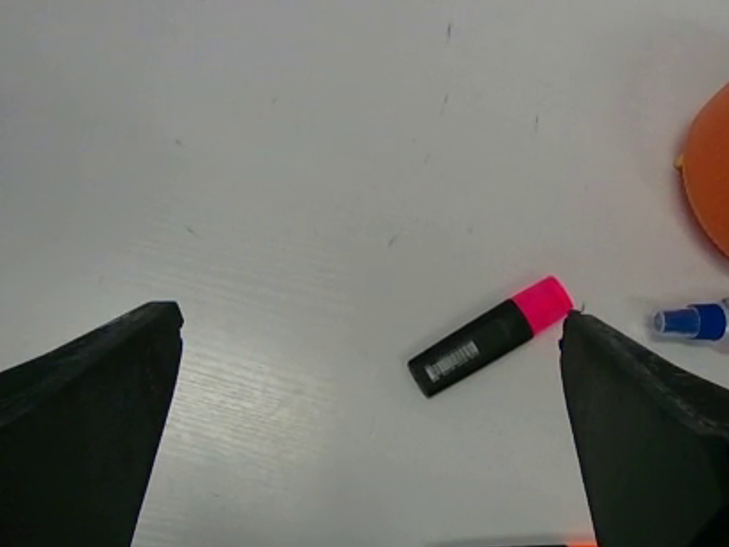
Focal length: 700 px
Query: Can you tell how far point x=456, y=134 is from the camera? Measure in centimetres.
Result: about 45.0 cm
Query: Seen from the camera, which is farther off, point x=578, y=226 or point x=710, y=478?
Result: point x=578, y=226
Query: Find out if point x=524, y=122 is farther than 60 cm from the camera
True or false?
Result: false
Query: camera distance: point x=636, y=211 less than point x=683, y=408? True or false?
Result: false
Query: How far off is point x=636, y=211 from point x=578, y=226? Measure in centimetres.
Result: about 4.5 cm
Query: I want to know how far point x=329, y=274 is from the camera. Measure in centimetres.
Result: about 41.2 cm
